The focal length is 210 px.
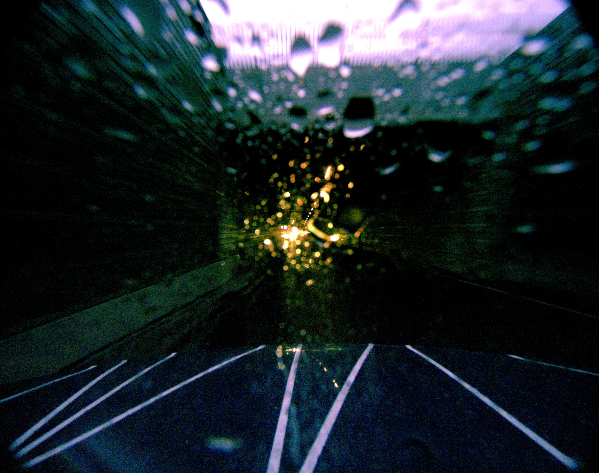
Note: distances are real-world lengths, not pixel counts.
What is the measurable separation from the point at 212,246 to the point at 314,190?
11.4 m

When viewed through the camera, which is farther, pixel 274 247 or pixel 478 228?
pixel 274 247

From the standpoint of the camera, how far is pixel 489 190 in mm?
6273

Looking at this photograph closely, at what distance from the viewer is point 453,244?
25.4ft

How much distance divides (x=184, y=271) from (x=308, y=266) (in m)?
7.37

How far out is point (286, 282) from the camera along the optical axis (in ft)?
25.0

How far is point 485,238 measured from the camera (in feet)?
21.0

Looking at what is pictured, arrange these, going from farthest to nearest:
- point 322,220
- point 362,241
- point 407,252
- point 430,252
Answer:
point 322,220, point 362,241, point 407,252, point 430,252

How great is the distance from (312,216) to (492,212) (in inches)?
1387

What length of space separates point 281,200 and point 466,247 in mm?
15779

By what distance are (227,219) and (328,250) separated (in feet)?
46.4

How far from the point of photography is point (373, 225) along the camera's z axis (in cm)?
1696

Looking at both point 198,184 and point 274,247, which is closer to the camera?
point 198,184

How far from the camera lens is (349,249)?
21.1 metres

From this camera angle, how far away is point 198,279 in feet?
16.3

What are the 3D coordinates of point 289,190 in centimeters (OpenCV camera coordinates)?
(-83, -369, 1595)

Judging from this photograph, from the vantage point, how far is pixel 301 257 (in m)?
15.1

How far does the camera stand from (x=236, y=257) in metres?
8.76

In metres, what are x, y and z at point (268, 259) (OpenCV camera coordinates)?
(-2.18, 1.39, 14.20)

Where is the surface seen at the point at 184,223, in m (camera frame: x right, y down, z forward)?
(-2.47, -0.32, 4.48)

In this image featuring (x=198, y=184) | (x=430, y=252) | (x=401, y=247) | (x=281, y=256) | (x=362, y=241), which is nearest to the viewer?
(x=198, y=184)

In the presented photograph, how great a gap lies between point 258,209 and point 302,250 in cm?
867
